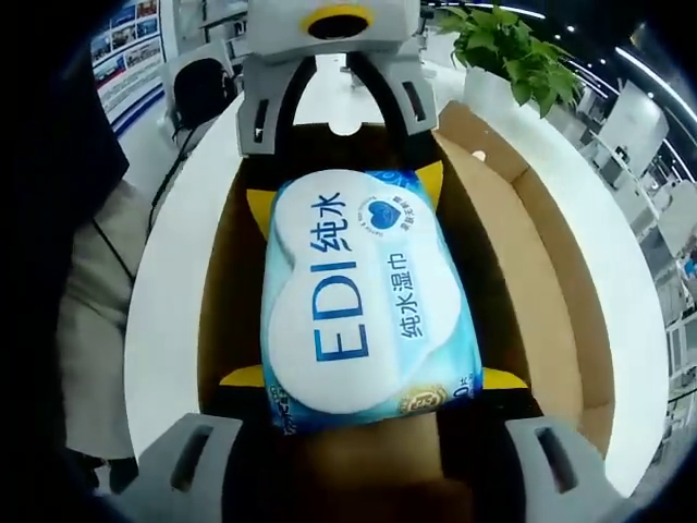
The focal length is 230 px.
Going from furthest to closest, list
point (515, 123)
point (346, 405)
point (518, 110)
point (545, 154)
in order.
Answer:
point (518, 110), point (515, 123), point (545, 154), point (346, 405)

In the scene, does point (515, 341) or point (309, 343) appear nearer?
point (309, 343)

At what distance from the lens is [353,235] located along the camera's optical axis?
9.3 cm

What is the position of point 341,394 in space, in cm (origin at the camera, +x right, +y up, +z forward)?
(-0.8, -4.1, 6.4)

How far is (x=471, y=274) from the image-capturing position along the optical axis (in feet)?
0.425

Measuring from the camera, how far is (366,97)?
15.91 inches

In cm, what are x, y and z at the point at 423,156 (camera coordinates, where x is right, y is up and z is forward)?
(3.5, 6.8, 12.7)

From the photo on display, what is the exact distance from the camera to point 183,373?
5.54 inches

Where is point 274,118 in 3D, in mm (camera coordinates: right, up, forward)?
(-50, 80, 98)

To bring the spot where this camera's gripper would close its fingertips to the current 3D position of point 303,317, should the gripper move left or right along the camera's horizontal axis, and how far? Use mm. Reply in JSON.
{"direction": "left", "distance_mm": 33}

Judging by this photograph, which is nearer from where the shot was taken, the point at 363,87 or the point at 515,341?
the point at 515,341

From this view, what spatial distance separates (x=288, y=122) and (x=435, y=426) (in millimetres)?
234

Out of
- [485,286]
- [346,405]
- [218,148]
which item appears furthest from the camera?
[218,148]

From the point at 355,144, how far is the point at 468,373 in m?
0.188

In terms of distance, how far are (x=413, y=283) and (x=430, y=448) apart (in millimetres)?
148

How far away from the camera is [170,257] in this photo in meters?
0.193

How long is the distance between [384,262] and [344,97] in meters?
0.481

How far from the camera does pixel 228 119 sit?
349mm

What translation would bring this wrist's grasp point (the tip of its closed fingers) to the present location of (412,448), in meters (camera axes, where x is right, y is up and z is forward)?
(0.024, -0.084, 0.005)

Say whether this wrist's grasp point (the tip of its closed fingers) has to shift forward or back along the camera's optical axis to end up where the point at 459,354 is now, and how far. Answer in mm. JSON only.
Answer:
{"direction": "back", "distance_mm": 52}

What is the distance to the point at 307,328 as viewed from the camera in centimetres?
7.4

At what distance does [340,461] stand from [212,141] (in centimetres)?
49.3

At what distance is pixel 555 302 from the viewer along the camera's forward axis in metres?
0.150

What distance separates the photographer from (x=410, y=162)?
5.04 inches

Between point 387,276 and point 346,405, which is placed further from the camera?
point 387,276

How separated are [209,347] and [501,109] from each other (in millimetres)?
666

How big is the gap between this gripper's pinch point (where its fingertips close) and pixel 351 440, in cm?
7.6
